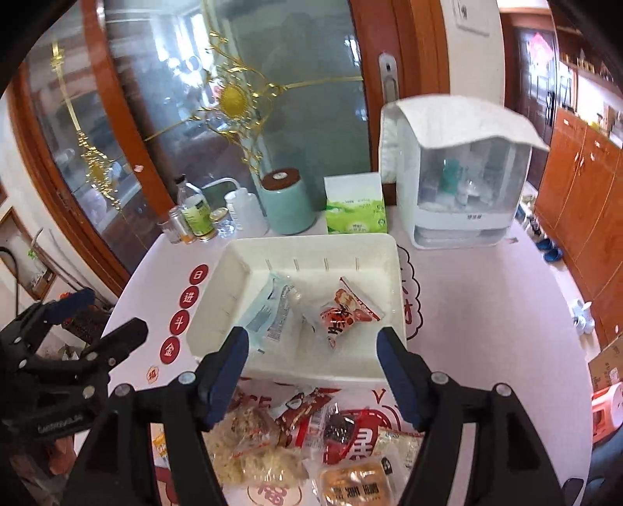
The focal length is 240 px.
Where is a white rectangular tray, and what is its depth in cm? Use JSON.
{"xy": [314, 260], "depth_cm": 45.4}
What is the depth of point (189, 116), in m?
0.446
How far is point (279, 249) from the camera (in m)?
0.449
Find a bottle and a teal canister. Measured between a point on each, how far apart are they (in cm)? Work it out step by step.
Bottle: at (191, 201), depth ≈ 54.6 cm
Teal canister: at (291, 215), depth ≈ 52.1 cm
Gap in the image plane ≈ 27.3 cm
Depth gap = 54.6 − 52.1 = 2.5 cm
Distance = √(gap in the image plane² + depth gap²) = √(27.3² + 2.5²) = 27.4 cm
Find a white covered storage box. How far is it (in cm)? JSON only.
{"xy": [455, 157], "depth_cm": 31.2}
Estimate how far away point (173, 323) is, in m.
0.445
